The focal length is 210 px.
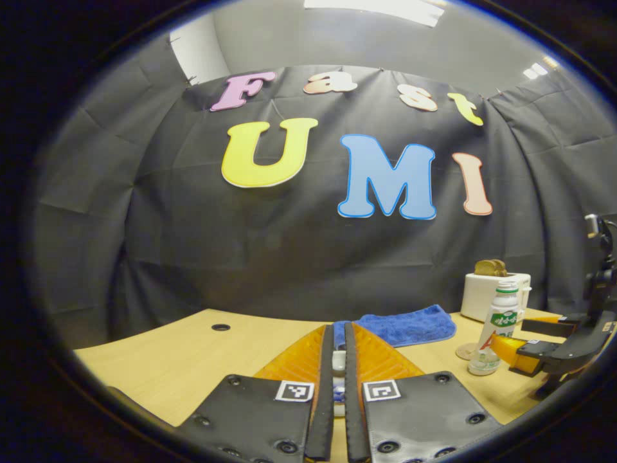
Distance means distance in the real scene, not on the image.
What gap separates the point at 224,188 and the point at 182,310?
0.551 m

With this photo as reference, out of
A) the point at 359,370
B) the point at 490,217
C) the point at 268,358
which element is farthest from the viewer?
the point at 490,217

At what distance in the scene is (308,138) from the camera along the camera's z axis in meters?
0.651

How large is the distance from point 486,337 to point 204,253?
77.8 cm

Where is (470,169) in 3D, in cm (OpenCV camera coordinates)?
(62.8, -29.1, 60.5)

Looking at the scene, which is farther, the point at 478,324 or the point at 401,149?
the point at 401,149

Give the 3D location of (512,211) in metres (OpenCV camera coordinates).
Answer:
(0.849, -0.107, 0.549)

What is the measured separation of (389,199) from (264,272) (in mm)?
473

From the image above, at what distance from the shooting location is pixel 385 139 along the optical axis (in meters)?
0.632

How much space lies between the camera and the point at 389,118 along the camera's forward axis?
64.2 cm

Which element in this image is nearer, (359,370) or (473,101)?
(359,370)

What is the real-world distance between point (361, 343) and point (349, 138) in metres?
0.698

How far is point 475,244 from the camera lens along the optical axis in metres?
0.578

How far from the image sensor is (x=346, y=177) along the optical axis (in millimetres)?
628

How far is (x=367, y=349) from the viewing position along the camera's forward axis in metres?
0.094

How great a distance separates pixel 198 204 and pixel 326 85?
0.753 m

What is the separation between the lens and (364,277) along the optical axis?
613 mm

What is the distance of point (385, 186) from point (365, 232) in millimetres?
183

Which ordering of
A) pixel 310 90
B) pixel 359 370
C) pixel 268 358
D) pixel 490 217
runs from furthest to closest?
1. pixel 310 90
2. pixel 490 217
3. pixel 268 358
4. pixel 359 370

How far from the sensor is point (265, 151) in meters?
0.655

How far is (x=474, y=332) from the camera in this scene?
0.367m

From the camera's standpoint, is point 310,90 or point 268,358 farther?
point 310,90

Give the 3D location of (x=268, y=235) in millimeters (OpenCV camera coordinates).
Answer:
(-125, 12, 634)
